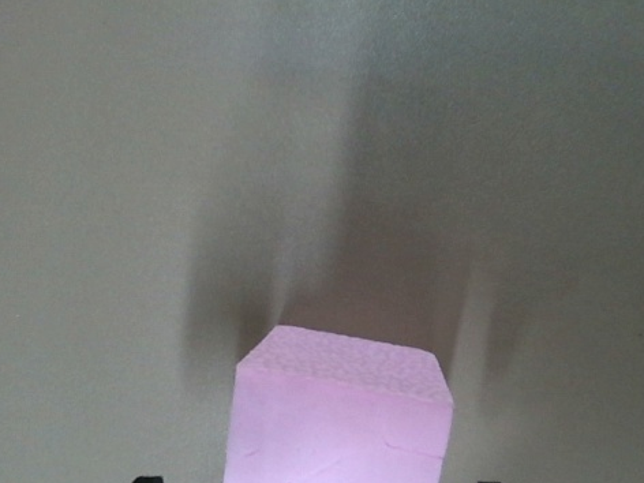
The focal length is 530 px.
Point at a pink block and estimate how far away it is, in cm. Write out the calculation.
Location: (341, 419)
Opposite edges: (228, 444), (437, 482)
Size in the image = √((437 − 228)² + (482 − 444)²) = 212 px
Actual size ≈ 5.9 cm
Distance from the camera = focal length × actual size / size in the image = 530 × 5.9 / 212 = 14.8 cm
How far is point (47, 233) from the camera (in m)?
0.20
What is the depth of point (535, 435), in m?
0.20
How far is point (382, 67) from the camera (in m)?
0.18
